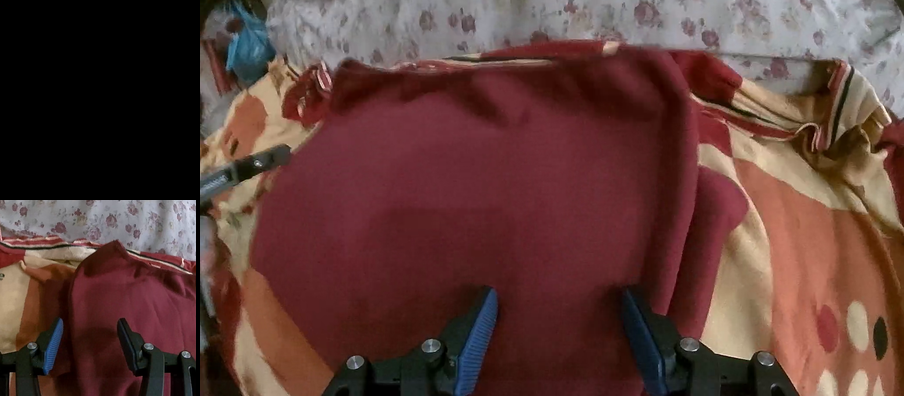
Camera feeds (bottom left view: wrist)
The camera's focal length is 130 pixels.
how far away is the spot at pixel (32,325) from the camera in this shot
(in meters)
0.155 m.

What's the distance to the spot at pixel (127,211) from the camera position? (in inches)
9.5 in.

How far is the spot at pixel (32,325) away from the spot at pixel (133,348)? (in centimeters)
13.1 cm.

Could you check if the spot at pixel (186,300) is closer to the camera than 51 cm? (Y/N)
Y.

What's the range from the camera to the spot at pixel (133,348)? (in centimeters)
8.2 cm.

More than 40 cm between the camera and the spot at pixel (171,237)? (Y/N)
N.

